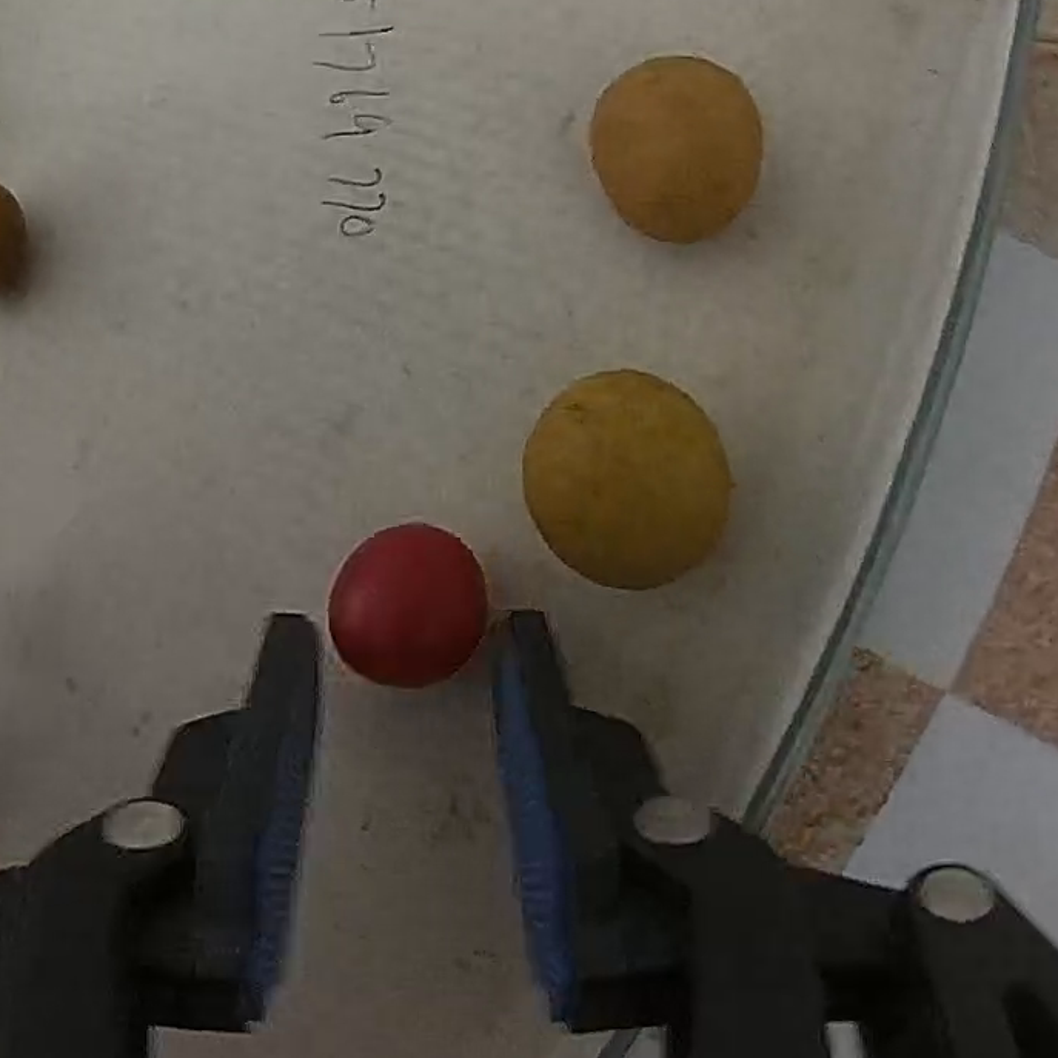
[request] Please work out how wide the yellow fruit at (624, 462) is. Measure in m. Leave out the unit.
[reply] 0.025
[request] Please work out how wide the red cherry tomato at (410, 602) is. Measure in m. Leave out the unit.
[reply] 0.020
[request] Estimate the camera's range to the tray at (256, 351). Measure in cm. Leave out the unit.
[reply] 14.6
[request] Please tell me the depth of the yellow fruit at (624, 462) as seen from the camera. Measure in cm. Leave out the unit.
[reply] 10.8
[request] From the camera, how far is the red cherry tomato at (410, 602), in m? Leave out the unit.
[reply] 0.114
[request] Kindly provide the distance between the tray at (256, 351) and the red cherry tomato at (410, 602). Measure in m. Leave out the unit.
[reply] 0.052
